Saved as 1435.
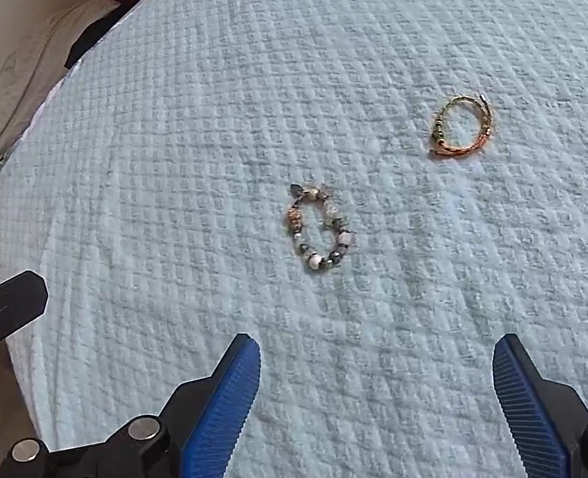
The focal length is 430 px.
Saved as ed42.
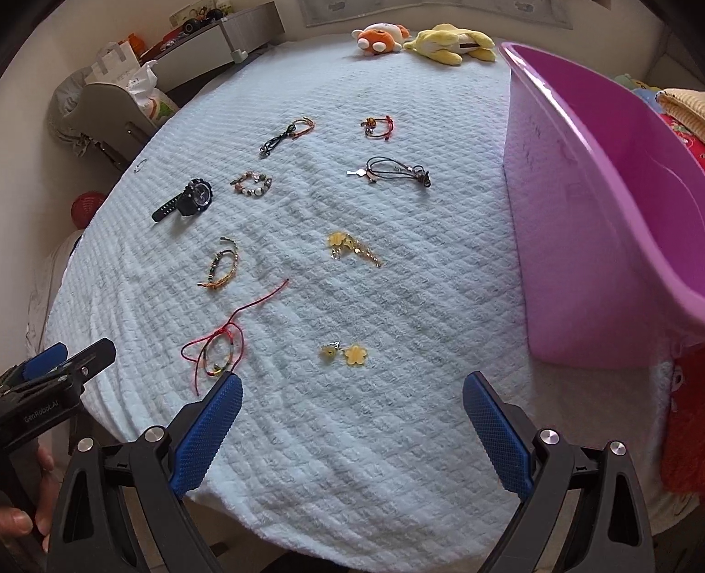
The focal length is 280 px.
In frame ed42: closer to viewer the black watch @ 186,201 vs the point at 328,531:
point at 328,531
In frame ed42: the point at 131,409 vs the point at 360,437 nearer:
point at 360,437
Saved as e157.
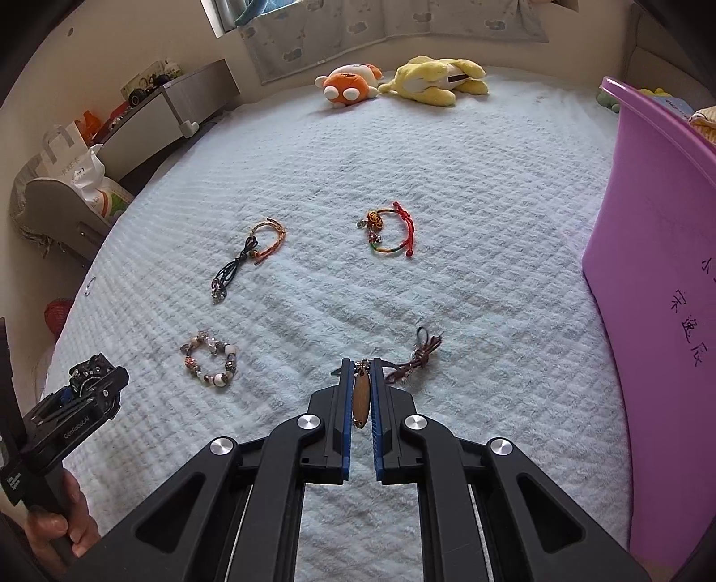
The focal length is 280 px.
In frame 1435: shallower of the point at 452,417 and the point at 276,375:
point at 452,417
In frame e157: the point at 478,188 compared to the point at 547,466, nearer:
point at 547,466
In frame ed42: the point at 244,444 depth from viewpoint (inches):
8.9
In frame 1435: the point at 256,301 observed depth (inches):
14.4
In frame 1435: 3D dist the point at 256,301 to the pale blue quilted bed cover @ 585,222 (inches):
10.9
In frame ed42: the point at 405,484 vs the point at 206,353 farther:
point at 206,353
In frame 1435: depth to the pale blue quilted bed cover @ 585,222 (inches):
10.8
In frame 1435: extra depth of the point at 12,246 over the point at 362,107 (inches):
7.0
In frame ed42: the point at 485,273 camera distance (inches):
10.6
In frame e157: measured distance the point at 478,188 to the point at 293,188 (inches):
9.9
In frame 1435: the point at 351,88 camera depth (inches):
16.0
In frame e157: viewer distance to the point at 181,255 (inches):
13.6
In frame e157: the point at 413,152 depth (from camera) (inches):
13.7
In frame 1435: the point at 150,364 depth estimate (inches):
15.4
